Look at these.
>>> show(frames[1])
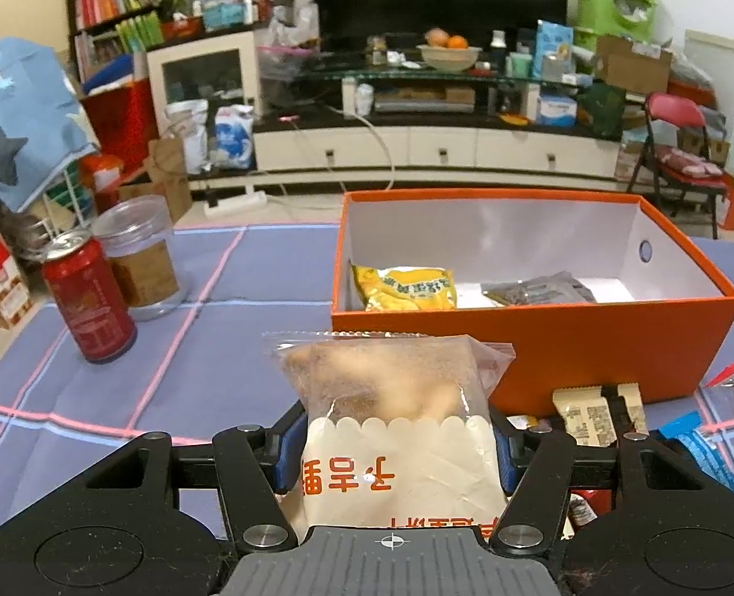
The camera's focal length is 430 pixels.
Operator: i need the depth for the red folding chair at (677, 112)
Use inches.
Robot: 45.2
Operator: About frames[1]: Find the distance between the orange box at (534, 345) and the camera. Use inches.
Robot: 9.3
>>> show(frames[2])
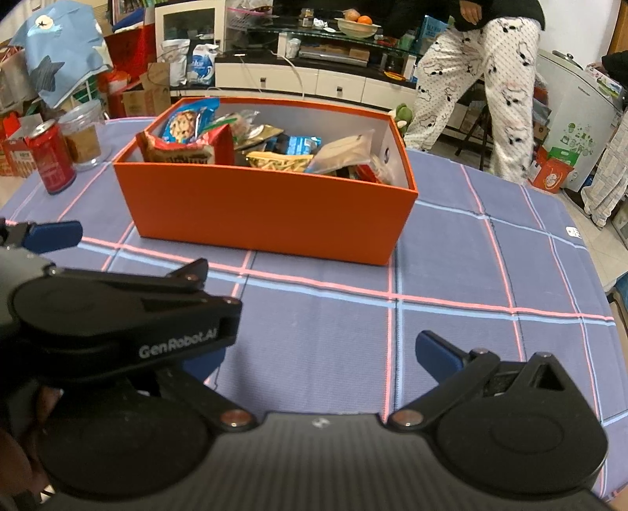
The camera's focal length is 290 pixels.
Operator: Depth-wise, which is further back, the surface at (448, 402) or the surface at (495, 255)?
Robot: surface at (495, 255)
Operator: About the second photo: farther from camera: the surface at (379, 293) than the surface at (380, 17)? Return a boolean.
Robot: false
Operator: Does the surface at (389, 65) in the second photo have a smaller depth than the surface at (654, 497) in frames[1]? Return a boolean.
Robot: false
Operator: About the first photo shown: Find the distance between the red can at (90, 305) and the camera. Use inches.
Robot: 12.6
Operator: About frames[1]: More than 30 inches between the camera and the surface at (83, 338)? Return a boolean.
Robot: false
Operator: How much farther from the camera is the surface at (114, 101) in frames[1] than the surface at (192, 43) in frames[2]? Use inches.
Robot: 7.6
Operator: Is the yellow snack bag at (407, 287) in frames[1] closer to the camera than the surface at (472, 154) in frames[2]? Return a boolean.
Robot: true
